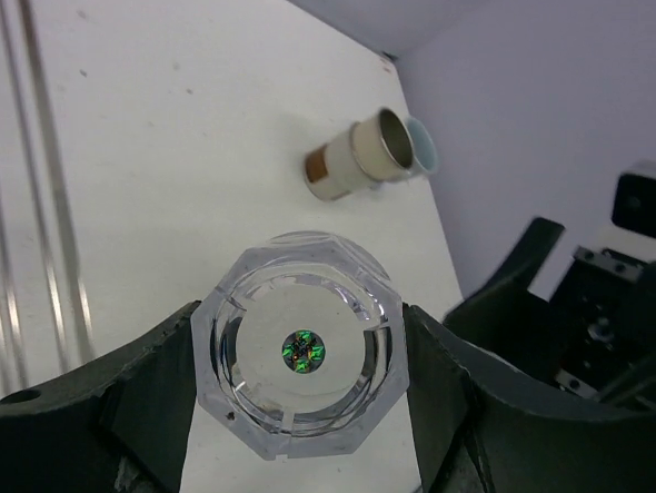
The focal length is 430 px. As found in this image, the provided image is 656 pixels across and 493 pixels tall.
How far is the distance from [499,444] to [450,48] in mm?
936

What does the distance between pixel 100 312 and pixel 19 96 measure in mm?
170

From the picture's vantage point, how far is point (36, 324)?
0.924 ft

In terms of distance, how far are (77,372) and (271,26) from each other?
0.593 meters

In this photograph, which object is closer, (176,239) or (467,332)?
(467,332)

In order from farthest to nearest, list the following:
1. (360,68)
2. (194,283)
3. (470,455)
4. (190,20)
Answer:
(360,68) > (190,20) > (194,283) > (470,455)

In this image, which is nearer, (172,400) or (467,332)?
(172,400)

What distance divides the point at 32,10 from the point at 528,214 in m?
0.763

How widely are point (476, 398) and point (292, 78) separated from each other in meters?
0.570

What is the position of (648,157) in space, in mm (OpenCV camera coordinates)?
(507, -141, 685)

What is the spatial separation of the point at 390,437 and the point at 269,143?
386 millimetres

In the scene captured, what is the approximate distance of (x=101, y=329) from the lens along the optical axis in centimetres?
31.2

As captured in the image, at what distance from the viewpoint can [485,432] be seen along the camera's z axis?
87mm

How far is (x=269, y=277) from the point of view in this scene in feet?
0.431

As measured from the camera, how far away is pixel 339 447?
128 millimetres

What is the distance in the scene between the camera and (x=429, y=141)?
65.7 cm

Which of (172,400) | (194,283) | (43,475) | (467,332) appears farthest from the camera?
(194,283)

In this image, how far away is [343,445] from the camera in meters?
0.128

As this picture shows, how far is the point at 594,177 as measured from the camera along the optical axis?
2.397 feet

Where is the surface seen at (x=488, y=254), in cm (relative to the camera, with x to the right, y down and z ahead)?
(31.1, 1.5, 84.1)

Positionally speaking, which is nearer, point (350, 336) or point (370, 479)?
point (350, 336)

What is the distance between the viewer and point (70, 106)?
1.129 feet

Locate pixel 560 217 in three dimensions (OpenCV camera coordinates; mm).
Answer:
(410, -51, 762)
